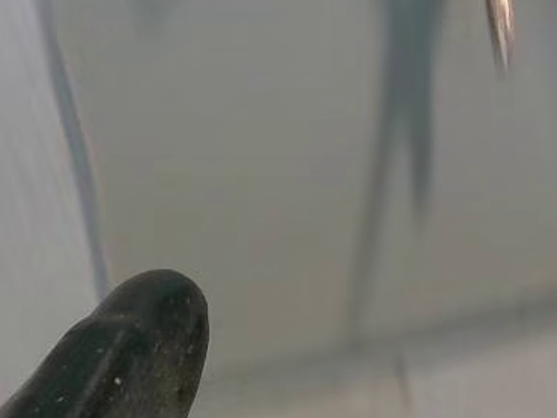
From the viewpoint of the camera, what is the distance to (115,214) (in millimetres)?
168

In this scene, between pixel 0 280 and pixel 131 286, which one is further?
pixel 0 280

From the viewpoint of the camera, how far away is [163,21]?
16.1 cm

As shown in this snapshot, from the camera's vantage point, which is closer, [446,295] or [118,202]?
[118,202]

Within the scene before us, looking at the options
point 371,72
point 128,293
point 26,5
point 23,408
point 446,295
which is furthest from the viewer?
point 446,295

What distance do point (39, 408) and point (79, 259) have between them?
108 millimetres

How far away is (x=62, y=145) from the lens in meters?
0.162

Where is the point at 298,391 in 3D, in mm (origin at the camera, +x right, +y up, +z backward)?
(7, -58, -193)

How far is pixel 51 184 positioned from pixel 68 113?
1.8cm

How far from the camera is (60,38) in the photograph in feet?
0.516

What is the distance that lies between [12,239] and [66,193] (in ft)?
0.059

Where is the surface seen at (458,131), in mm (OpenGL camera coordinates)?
(56, 24, -186)

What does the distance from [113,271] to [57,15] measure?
0.213 feet

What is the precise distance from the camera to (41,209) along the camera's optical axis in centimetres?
16.4

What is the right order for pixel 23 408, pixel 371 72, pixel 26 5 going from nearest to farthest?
pixel 23 408
pixel 26 5
pixel 371 72

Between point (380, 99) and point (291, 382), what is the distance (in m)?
0.091

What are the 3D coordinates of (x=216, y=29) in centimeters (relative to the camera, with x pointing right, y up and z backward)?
(-1.5, 4.6, -16.4)

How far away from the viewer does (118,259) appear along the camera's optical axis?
0.170 metres

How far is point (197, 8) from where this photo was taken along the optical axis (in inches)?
6.37

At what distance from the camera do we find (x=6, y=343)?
0.552 ft

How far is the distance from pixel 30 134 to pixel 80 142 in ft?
0.037

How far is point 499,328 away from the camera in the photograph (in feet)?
0.685
